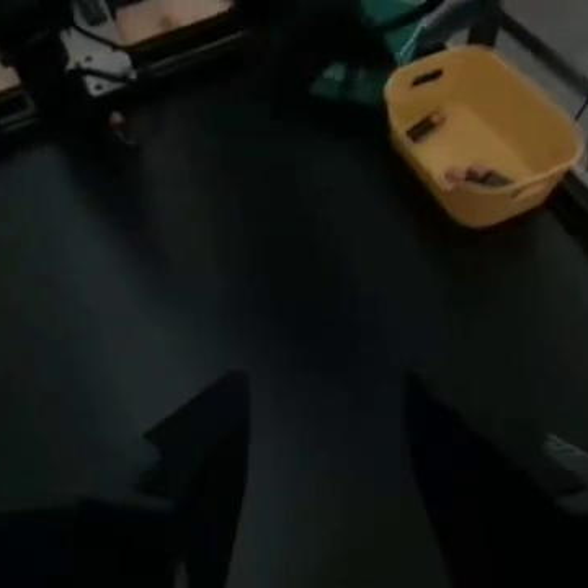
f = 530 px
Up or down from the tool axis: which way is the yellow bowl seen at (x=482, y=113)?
It's up in the gripper's frame.

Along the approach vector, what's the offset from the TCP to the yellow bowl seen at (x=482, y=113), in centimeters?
Still 40.8 centimeters.

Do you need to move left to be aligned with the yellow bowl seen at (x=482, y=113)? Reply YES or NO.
NO

